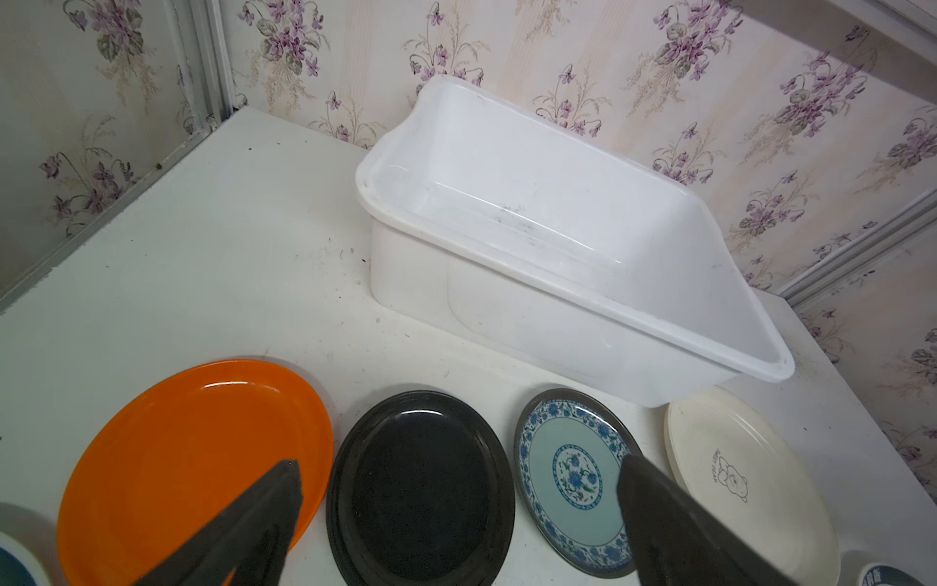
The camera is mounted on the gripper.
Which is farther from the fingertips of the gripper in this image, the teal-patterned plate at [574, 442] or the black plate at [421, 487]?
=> teal-patterned plate
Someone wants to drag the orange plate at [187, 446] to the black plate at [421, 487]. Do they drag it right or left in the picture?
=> right
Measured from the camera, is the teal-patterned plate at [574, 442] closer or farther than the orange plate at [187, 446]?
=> farther
